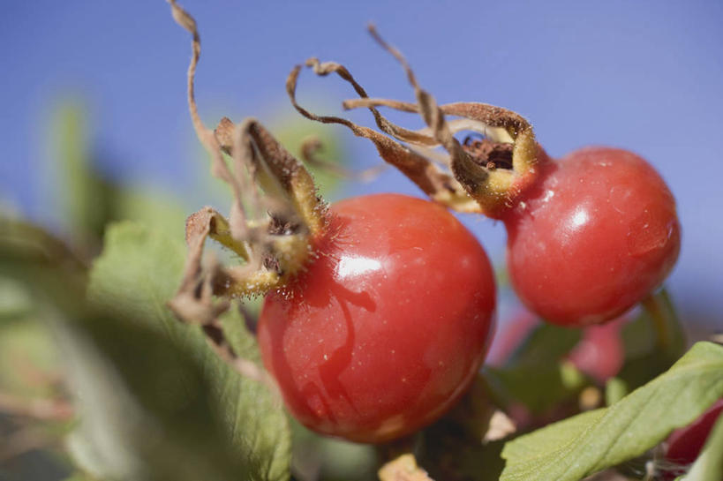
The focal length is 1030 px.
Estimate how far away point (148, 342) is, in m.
0.086
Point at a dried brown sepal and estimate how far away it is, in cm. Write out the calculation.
Location: (390, 146)
Endpoints: (295, 68), (477, 211)
Size in the image = sqrt((477 - 295)^2 + (211 - 68)^2) = 231 px
Actual size ≈ 2.4 cm
Depth = focal length * actual size / size in the image = 1030 * 2.4 / 231 = 10.7 cm
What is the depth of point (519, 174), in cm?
10.2
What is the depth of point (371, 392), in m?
0.096
